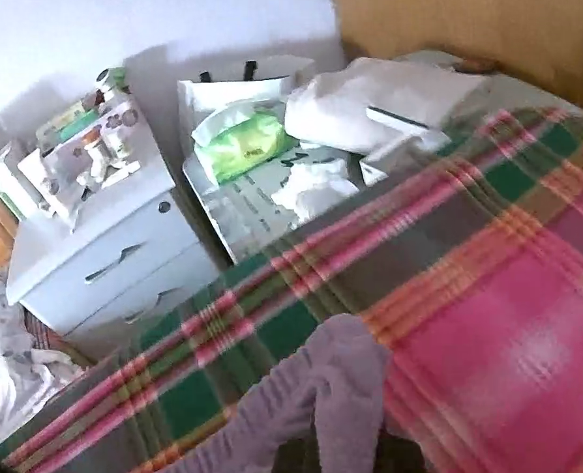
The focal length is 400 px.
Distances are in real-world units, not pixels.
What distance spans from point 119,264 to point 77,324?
17.6 cm

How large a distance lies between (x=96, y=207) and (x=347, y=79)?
503 millimetres

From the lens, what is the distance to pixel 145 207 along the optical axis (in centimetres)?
69.5

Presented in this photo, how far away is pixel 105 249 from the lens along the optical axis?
27.59 inches

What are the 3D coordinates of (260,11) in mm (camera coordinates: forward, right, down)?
(1055, -112, -672)

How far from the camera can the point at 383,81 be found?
0.56 meters

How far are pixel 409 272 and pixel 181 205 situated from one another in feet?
1.90

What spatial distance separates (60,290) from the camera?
2.272 ft

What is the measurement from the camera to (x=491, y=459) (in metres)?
0.15

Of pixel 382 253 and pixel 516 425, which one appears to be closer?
pixel 516 425

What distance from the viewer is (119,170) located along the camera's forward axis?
2.481 feet

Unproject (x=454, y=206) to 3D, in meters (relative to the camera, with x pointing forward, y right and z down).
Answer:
(0.269, 0.115, -0.024)

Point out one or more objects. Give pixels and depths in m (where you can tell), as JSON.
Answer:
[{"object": "green packet", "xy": [242, 141], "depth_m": 0.606}, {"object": "plaid blanket", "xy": [581, 313], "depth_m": 0.187}, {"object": "white bedside cabinet", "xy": [111, 261], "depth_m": 0.721}, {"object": "lilac garment", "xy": [346, 385]}]

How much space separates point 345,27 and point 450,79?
0.69 meters

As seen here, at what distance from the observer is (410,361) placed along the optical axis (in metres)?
0.20

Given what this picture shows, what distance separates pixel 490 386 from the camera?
179 millimetres

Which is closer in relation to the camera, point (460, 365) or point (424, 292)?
point (460, 365)

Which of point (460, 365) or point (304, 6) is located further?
point (304, 6)
